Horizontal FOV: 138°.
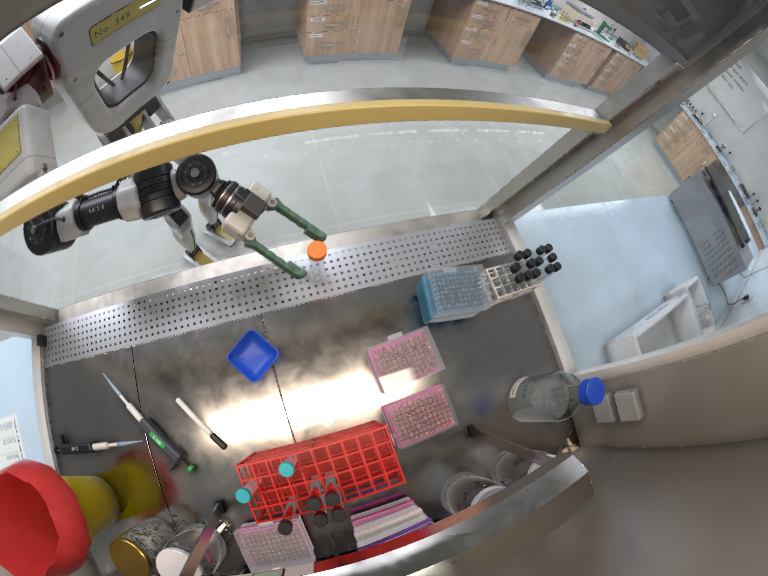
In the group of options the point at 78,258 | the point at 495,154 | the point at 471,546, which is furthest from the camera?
the point at 495,154

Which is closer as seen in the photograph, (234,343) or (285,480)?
(285,480)

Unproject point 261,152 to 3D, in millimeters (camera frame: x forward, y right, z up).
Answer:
(1903, -824, 911)

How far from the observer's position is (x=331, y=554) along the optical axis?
0.458 metres

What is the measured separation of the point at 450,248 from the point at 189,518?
2.722 feet

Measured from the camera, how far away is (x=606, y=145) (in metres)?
0.430

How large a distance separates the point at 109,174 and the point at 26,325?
2.106ft

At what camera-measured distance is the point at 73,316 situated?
1.723ft

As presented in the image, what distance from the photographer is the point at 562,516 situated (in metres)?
0.276

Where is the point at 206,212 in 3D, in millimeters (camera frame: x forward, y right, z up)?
(1353, -861, 366)

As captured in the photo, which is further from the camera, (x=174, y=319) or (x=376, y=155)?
(x=376, y=155)

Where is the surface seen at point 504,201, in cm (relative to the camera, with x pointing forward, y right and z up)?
(72.5, 29.6, 21.2)

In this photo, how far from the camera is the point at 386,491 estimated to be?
52.6 centimetres

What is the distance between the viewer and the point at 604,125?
37.9 cm

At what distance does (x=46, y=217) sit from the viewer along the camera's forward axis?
0.333 metres

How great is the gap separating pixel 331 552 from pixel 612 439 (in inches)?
24.91

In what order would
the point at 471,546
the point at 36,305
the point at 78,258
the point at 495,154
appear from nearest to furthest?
1. the point at 471,546
2. the point at 36,305
3. the point at 78,258
4. the point at 495,154

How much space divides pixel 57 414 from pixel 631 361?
1.249 meters

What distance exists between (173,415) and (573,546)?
2.370 feet

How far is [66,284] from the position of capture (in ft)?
4.335

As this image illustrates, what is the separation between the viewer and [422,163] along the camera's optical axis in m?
2.106

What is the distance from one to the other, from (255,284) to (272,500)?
417mm

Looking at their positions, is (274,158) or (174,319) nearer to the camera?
(174,319)
